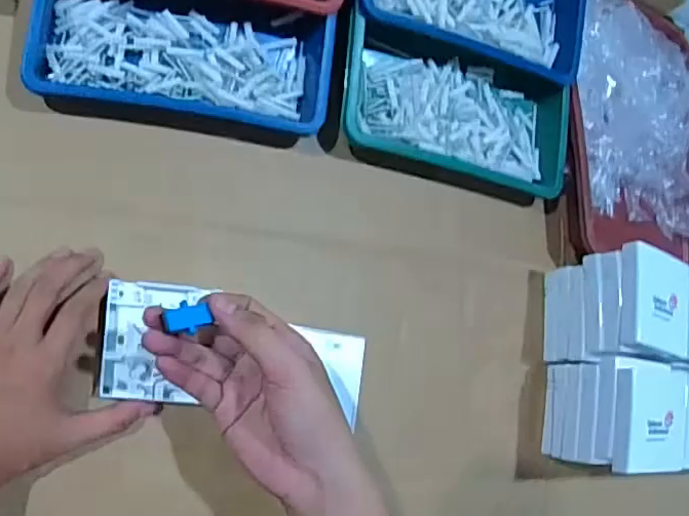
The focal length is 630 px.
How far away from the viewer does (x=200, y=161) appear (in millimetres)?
495

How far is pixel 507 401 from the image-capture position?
1.887 ft

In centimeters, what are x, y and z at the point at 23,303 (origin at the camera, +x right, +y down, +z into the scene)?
(-21.6, 2.8, 38.8)

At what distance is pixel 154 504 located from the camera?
428 millimetres

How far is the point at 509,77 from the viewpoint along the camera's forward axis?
24.16 inches

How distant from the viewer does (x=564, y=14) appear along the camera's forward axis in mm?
592

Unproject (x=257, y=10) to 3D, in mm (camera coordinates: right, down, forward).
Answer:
(-61, -212, 506)

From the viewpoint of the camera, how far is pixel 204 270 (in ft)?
1.577

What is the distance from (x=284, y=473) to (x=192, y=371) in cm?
8.6

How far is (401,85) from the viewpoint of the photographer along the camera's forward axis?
0.558m

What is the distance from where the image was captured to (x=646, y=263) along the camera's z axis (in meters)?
0.515

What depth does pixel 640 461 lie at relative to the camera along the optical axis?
1.570 ft

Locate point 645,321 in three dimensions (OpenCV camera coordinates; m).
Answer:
(0.264, 0.041, 0.499)
